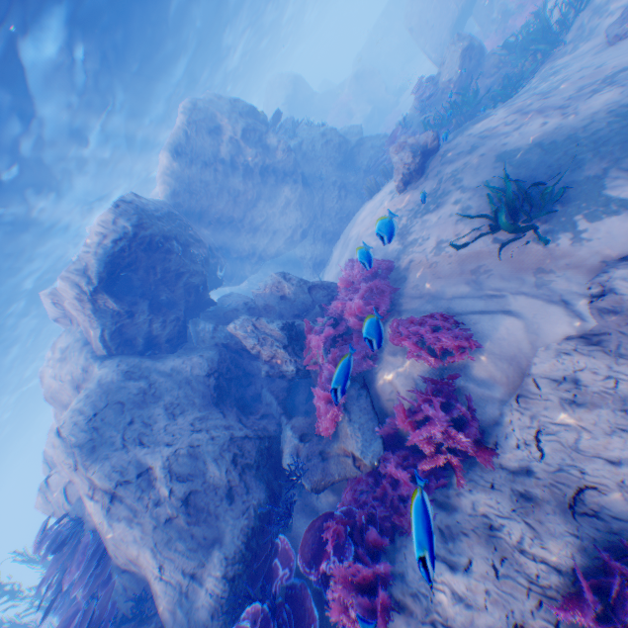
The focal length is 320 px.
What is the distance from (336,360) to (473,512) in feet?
11.2

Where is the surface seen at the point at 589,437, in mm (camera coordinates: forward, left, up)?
(4052, -3533, -1583)

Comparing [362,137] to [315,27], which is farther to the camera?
[315,27]

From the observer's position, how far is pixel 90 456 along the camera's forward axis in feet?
21.2

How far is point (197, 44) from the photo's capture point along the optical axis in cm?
1799

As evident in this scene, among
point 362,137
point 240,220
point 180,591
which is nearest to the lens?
point 180,591

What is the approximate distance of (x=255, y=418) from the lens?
785 cm

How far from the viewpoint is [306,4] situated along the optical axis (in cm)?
3606

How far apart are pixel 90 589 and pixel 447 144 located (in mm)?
13855

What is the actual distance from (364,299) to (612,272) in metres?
4.09

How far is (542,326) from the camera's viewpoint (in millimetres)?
4828

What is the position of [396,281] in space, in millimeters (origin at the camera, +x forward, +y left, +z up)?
(7398, -1921, 762)

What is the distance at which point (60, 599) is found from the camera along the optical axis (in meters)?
7.22

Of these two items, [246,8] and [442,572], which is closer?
[442,572]

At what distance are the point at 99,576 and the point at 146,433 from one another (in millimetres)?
3031

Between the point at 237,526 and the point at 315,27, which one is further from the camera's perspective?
the point at 315,27

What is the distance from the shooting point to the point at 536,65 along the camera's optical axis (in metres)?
11.1

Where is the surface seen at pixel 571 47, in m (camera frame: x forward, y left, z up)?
(9.99, -8.10, 8.38)

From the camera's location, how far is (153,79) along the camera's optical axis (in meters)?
16.0

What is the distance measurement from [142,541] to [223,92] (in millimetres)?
33161

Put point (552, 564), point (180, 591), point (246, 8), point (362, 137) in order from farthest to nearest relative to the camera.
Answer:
point (246, 8)
point (362, 137)
point (180, 591)
point (552, 564)

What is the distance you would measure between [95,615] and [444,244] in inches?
395

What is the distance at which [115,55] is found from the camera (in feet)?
40.3
